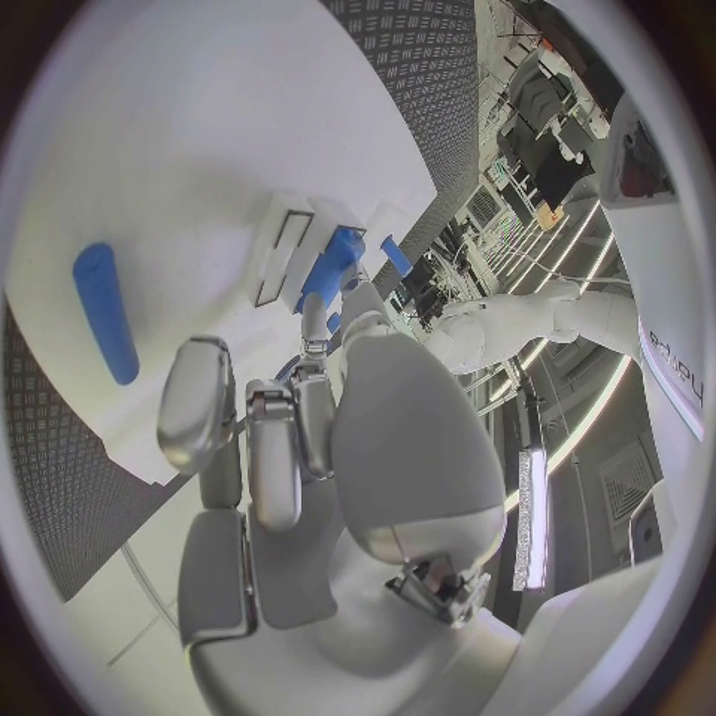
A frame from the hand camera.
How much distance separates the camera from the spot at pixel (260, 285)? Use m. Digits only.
0.10

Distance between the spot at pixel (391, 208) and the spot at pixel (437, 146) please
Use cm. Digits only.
8

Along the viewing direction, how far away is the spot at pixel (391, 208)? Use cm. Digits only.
18

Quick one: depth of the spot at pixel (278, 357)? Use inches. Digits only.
10

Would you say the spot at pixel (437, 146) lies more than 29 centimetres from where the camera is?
Nope.

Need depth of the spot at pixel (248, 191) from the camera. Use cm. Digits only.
7

